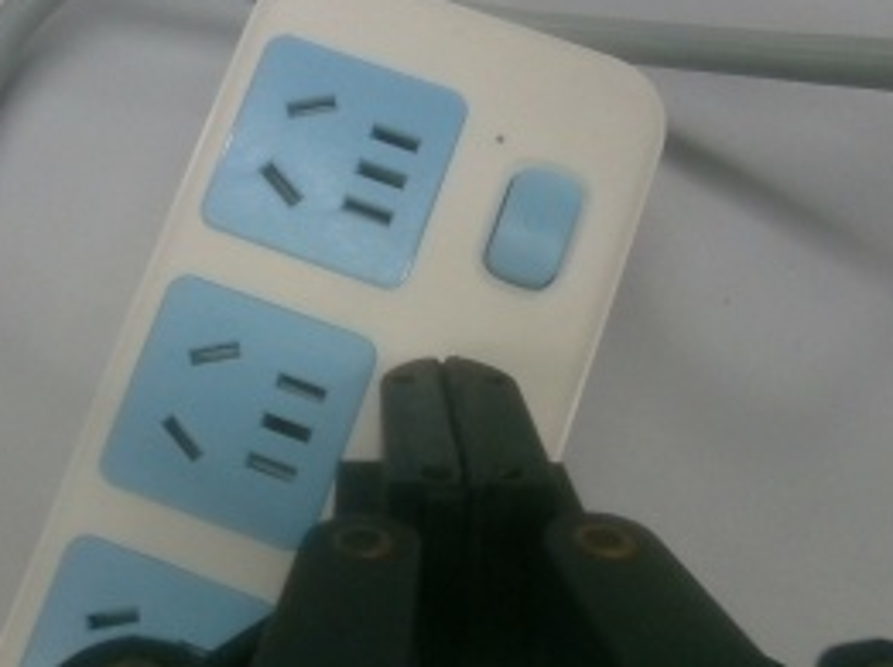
**Question:** Considering the location of the small blue switch at <538, 210>, what displacement along the camera's left/right, up/down and forward/back would the power strip at <405, 213> need to reach it?
**Answer:** Right: 21 mm / up: 0 mm / back: 1 mm

**Question:** Is the small blue switch at <538, 210> too wide to fit in the gripper, which opens to 30 mm? (yes/no)
**Answer:** No

